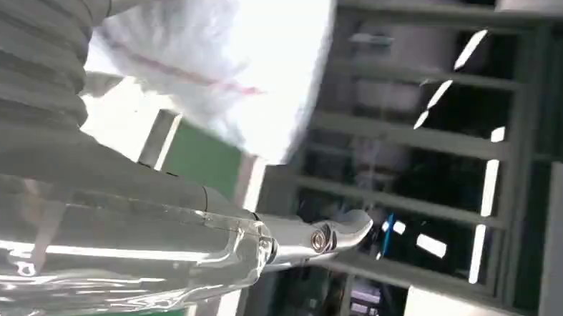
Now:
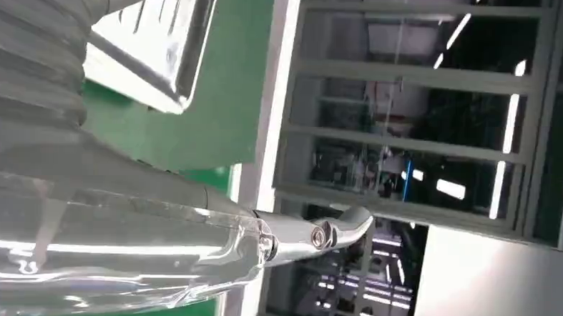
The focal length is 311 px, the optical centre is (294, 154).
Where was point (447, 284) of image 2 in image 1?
out of view
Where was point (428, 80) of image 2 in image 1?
[411, 139]
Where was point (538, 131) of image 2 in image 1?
[515, 197]
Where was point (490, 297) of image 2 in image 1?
out of view
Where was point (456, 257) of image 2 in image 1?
out of view
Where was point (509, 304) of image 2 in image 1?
out of view
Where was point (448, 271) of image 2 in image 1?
out of view
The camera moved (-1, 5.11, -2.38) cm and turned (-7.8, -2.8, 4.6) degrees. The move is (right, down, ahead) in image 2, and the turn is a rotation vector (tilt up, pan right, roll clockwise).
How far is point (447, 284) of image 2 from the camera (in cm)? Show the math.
Match in image 1: out of view, so can't triangulate
Depth: about 272.8 cm
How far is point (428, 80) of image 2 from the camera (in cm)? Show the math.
Match in image 1: (411, 139)
Lens distortion: small
With the camera's turn undone = (411, 139) rotated by (7.8, 2.8, -4.6) degrees = (428, 85)
Disparity in y = 85 - 80 = 5 px, too small to triangulate
Depth: about 292.0 cm
